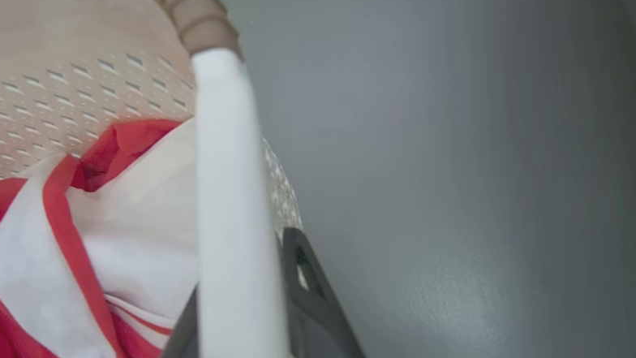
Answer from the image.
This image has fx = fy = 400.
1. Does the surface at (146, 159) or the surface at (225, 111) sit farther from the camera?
The surface at (146, 159).
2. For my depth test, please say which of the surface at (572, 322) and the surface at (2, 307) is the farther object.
The surface at (572, 322).
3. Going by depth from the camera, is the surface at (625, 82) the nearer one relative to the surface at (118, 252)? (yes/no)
No.
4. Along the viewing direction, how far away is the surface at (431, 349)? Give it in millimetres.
196 millimetres.
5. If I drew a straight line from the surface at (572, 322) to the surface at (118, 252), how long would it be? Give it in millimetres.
201 millimetres.
